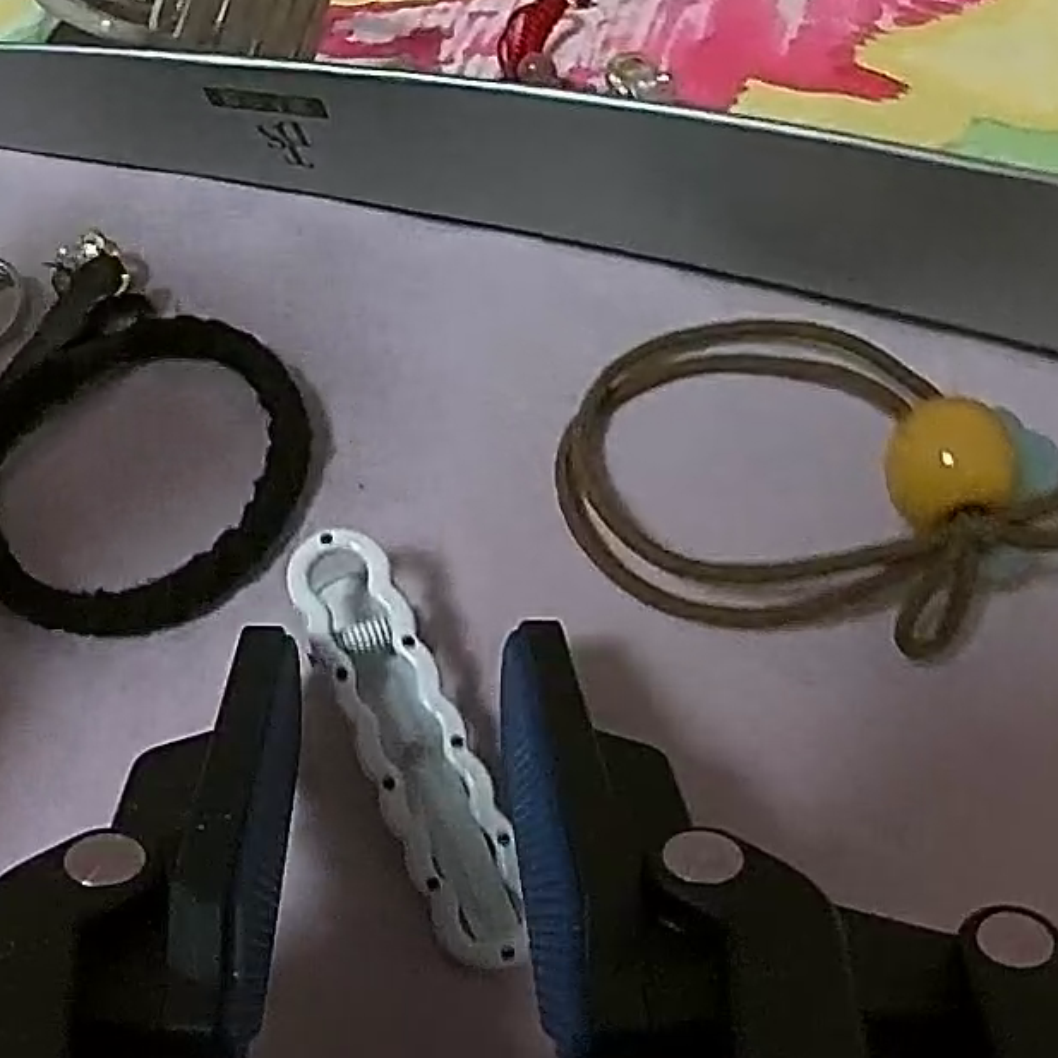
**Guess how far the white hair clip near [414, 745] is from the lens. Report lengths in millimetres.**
121 mm

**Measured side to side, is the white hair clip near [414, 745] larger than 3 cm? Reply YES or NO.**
NO

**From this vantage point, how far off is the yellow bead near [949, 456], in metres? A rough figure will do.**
0.12 m

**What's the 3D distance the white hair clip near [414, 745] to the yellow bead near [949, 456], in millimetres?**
74 mm

